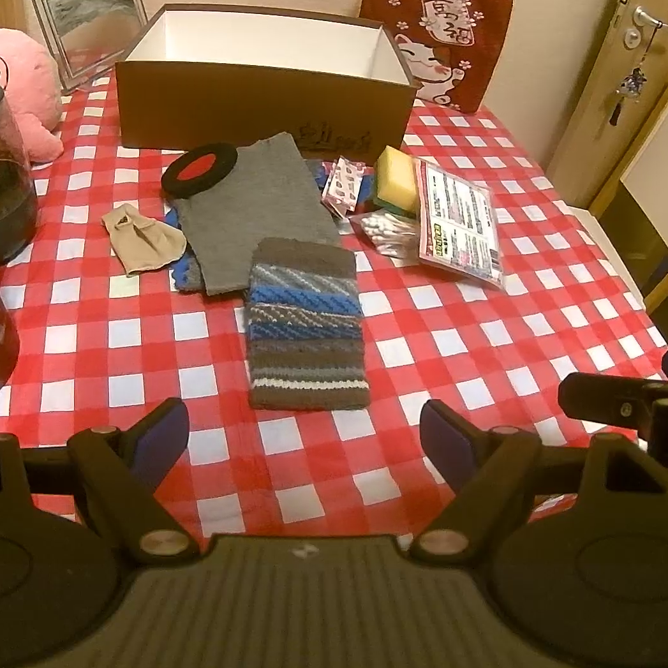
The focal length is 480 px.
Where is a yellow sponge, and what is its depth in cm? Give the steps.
Position in the image: (395, 168)
Endpoints: (375, 179), (416, 182)
Span in the image = √((416 − 375)² + (182 − 179)²) = 41 px
True span ≈ 4.3 cm
Depth = focal length × true span / span in the image = 480 × 4.3 / 41 = 50.3 cm
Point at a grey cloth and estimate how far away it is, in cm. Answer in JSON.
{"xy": [267, 197], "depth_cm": 46.4}
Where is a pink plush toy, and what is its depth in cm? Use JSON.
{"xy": [5, 56], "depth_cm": 42.2}
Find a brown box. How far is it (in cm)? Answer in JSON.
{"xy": [239, 76], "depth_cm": 48.6}
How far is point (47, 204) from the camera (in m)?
0.469
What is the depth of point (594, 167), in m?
1.139
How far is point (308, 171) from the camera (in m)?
0.481
